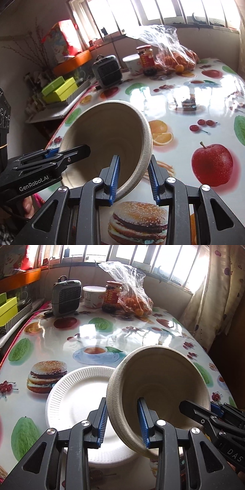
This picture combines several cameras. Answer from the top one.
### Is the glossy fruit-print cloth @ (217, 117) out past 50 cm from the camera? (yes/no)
No

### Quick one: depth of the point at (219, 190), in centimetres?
10.7 cm

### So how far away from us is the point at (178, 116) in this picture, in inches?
9.9 in

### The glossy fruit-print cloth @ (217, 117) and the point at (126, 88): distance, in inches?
13.4 in

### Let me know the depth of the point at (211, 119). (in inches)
8.1 in

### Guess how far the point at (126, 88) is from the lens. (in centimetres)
44.7 cm

